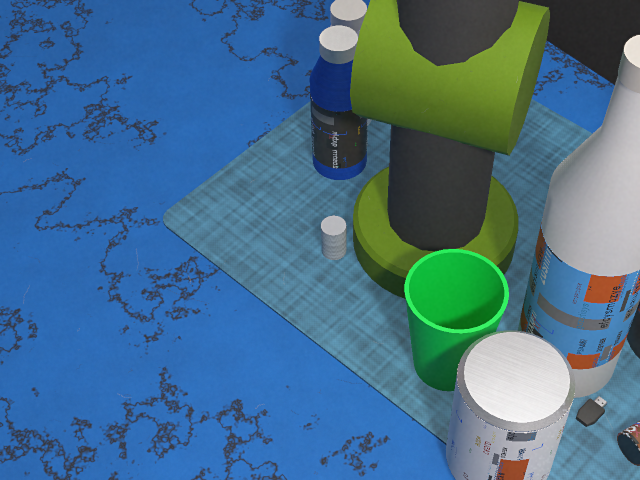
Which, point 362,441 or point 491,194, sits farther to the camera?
point 491,194

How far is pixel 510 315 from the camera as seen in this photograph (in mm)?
837

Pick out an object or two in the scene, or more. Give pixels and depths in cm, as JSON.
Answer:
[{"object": "bottle", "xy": [334, 108], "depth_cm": 86.1}, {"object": "can", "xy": [508, 408], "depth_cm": 66.1}]

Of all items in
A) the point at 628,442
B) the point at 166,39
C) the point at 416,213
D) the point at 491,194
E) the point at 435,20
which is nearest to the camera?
the point at 435,20

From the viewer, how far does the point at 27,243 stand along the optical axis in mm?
895

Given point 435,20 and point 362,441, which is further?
point 362,441

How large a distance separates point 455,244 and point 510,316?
0.234 ft

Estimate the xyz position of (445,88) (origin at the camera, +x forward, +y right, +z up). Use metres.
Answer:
(0.687, 0.080, 0.097)

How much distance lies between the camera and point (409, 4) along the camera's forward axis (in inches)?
26.32

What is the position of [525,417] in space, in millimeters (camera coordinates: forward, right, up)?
(657, 126, -109)

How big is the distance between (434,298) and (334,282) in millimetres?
102

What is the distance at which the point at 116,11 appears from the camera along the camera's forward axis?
1079 millimetres

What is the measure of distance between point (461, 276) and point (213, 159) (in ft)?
0.921

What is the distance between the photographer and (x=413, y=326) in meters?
0.746

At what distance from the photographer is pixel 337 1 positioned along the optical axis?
34.86 inches

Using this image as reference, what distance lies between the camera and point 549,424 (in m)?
0.658

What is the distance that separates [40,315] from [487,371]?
0.369 m

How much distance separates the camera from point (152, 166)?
3.104ft
